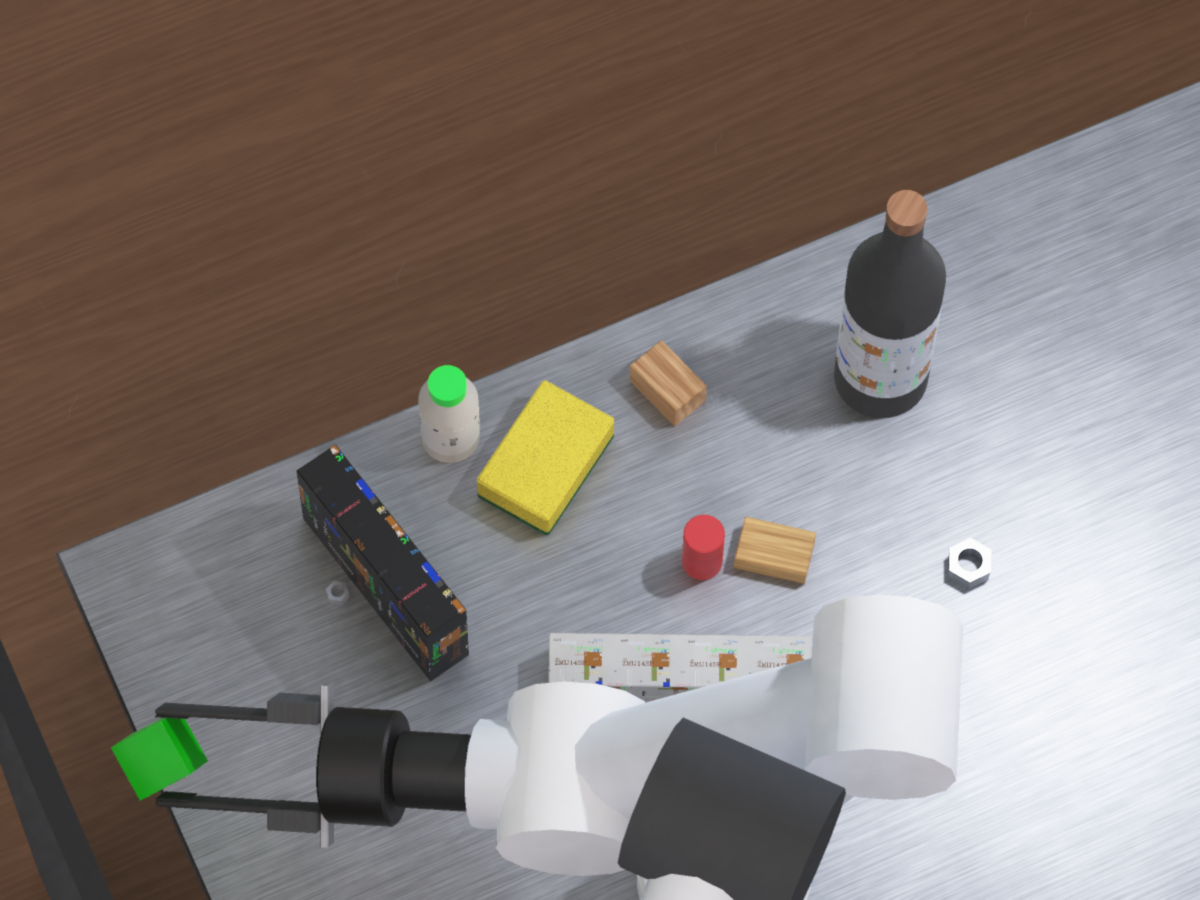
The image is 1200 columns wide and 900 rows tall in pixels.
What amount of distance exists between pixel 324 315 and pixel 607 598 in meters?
0.964

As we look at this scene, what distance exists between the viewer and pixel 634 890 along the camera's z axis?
3.416m

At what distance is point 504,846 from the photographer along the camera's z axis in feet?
10.359

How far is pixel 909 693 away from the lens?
297.9 cm

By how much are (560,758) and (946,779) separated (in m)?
0.291

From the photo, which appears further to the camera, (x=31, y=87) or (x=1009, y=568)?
(x=31, y=87)

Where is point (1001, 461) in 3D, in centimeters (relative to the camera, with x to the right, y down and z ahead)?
(32.0, 0.9, 355.9)

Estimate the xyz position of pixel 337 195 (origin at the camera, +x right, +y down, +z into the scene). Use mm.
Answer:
(-262, -254, 4452)

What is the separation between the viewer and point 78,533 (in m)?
4.306

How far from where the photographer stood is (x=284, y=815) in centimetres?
321.8

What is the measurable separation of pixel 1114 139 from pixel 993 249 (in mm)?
144

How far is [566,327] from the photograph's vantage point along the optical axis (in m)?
4.396

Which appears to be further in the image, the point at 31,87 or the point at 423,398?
the point at 31,87

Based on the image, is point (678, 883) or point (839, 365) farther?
point (839, 365)

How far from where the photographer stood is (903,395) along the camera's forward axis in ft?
11.613

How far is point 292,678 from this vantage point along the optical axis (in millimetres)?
3483

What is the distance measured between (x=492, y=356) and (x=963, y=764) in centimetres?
105.7
